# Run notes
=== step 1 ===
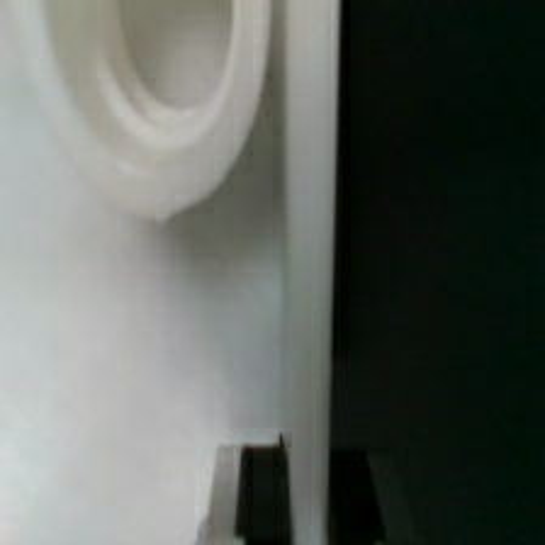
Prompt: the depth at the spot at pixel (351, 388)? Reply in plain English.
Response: About 117 millimeters from the camera.

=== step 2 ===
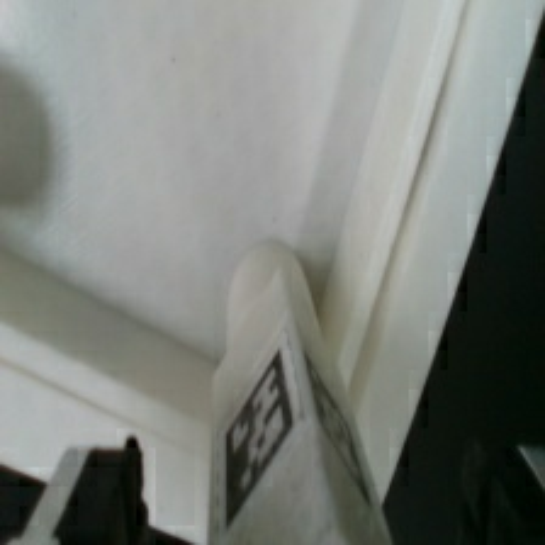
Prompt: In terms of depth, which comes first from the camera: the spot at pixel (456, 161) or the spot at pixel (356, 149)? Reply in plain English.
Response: I'd say the spot at pixel (456, 161).

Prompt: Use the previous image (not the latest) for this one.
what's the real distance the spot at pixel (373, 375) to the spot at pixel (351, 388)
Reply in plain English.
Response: Best guess: 7 millimeters.

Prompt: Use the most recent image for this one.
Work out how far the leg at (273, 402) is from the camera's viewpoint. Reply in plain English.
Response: Looks like 97 millimeters.

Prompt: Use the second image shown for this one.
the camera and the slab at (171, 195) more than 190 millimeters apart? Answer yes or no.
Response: no

